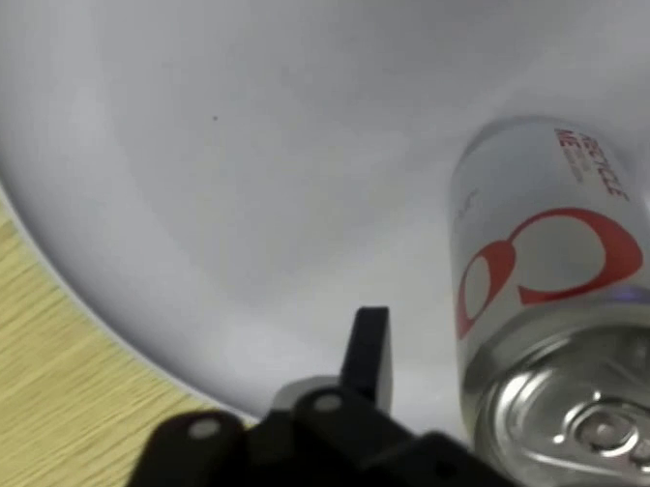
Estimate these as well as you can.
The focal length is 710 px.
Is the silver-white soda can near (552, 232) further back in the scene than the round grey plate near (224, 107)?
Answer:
No
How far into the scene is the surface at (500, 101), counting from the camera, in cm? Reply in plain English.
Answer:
Along the camera's viewing axis, the surface at (500, 101) is 21.0cm out.
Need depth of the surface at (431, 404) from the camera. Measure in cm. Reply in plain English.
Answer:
The z-distance from the camera to the surface at (431, 404) is 27.1cm.
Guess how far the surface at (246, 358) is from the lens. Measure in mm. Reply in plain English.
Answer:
The camera is separated from the surface at (246, 358) by 269mm.
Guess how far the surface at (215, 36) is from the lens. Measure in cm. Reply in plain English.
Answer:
The range from the camera to the surface at (215, 36) is 21.4cm.
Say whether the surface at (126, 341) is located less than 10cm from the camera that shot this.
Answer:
No
